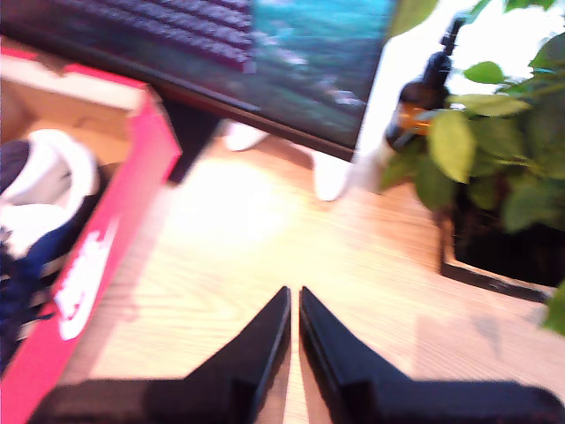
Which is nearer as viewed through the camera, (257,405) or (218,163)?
(257,405)

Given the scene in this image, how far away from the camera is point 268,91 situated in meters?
0.339

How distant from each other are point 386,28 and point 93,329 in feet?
1.207

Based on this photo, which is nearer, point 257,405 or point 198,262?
point 257,405

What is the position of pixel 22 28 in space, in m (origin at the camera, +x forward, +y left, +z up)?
(0.404, 0.267, 0.185)

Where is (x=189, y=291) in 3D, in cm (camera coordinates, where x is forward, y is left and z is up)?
(41.3, 10.1, -8.2)

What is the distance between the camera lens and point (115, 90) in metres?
0.392

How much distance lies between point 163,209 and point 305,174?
0.564ft

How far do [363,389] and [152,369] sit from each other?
1.203 ft

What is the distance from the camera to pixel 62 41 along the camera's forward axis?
15.58 inches

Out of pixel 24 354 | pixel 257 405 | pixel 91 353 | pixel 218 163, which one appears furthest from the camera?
pixel 218 163

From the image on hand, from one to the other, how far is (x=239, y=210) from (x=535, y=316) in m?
0.330

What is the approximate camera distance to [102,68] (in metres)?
0.402

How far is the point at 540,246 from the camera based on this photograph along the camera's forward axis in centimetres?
42.5

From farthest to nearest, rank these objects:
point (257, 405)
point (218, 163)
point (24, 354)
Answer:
point (218, 163) → point (24, 354) → point (257, 405)

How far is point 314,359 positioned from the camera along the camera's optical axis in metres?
0.095

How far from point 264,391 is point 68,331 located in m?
0.335

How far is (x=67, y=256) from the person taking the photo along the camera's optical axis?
35.4 cm

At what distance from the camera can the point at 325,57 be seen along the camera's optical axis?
29.3 centimetres

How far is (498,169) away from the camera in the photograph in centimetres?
30.9

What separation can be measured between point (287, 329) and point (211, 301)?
31.3 cm

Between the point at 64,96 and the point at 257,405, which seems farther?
the point at 64,96

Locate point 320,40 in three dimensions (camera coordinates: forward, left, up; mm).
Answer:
(285, -23, 121)
